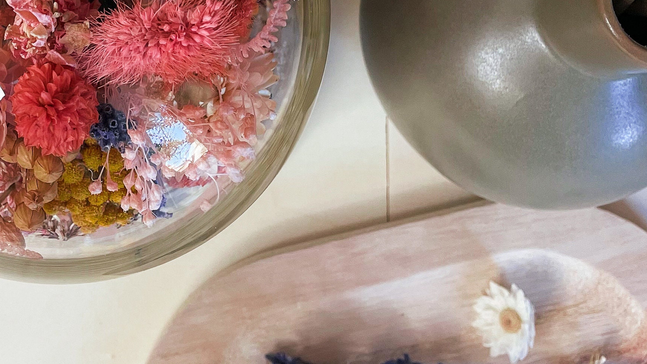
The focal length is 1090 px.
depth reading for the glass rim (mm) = 268
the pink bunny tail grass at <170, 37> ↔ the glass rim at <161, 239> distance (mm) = 72
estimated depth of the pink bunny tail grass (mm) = 216
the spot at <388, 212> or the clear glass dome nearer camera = clear glass dome
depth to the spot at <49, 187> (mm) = 228
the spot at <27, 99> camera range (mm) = 210
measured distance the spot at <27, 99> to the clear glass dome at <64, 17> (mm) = 22
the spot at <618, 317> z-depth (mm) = 312
